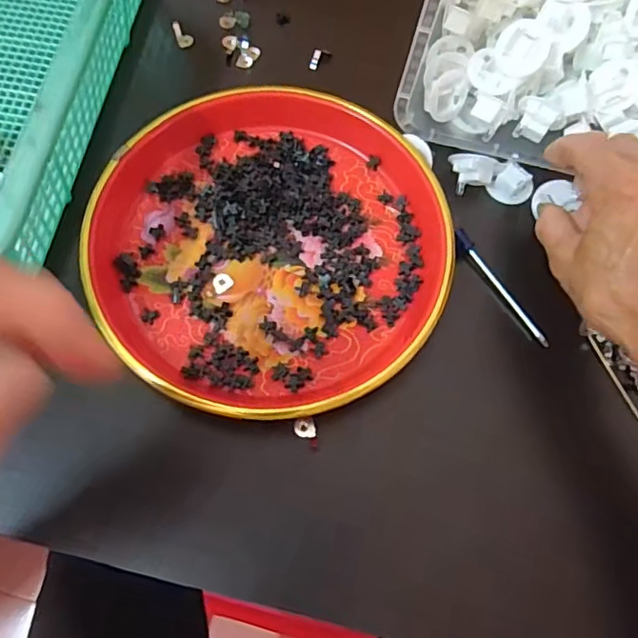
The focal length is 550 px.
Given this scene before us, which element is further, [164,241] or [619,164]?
[164,241]

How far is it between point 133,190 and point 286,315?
0.431 ft

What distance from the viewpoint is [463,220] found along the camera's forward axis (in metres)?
0.383

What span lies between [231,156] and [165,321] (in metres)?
0.125

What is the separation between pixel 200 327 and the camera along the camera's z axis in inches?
13.00

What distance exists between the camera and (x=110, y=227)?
0.337m

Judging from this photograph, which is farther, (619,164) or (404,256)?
(404,256)

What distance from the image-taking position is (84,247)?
0.319 metres

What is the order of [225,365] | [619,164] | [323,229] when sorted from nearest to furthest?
[619,164] → [225,365] → [323,229]

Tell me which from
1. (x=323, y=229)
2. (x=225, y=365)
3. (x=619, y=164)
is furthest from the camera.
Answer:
(x=323, y=229)

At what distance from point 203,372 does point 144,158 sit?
149mm

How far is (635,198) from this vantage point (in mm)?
270

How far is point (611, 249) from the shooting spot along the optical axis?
0.274 meters

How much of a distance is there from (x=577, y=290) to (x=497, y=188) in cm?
11.1

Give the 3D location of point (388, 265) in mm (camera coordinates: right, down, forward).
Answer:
(44, -36, 350)

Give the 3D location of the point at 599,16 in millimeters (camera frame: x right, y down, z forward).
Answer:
(181, -197, 351)

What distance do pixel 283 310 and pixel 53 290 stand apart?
20.4cm

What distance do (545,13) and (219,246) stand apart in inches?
10.16

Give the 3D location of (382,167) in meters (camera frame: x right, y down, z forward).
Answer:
(0.043, -0.106, 0.374)

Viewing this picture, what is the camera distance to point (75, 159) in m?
0.344

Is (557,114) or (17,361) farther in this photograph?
(557,114)

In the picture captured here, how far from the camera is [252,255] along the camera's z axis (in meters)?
0.347

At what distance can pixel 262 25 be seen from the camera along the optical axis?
1.370 feet
